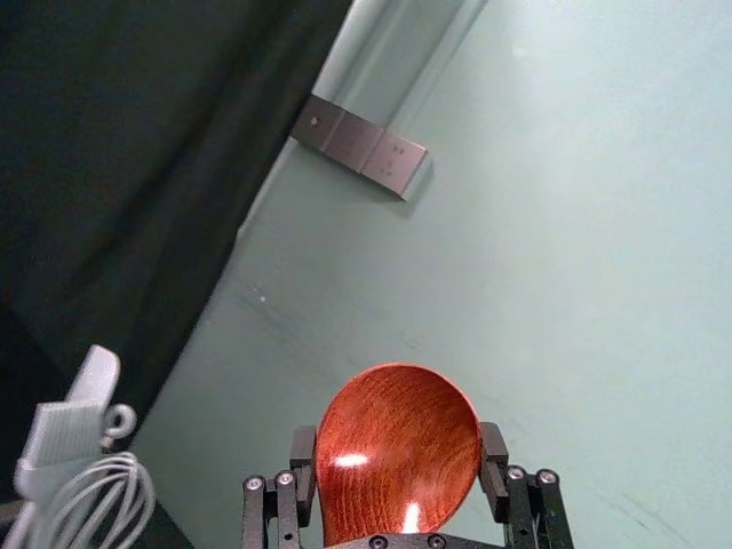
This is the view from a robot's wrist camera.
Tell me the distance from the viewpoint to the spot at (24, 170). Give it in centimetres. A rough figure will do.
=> 65 centimetres
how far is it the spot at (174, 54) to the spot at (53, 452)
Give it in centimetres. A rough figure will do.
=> 66 centimetres
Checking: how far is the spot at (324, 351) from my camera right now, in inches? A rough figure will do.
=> 31 inches
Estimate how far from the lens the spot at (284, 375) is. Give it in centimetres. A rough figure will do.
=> 82 centimetres
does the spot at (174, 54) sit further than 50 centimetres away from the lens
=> Yes
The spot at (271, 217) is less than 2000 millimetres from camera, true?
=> Yes
